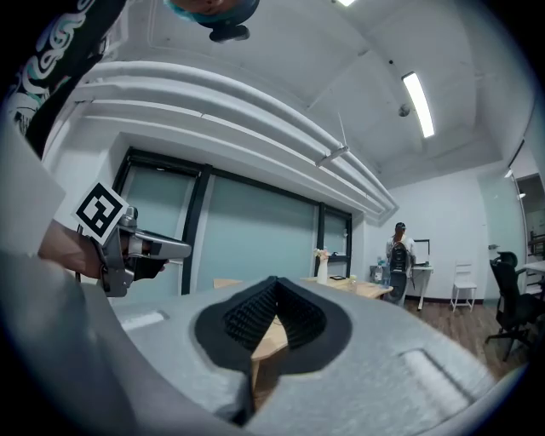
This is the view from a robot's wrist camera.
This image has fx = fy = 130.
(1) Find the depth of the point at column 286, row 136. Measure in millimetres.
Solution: Maybe 1053 mm.
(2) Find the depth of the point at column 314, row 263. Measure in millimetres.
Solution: Maybe 1845 mm.
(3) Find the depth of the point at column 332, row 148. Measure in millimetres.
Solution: Maybe 1117 mm.
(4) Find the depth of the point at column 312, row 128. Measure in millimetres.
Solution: Maybe 935 mm.
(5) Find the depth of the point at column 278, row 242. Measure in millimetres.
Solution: Maybe 1641 mm.
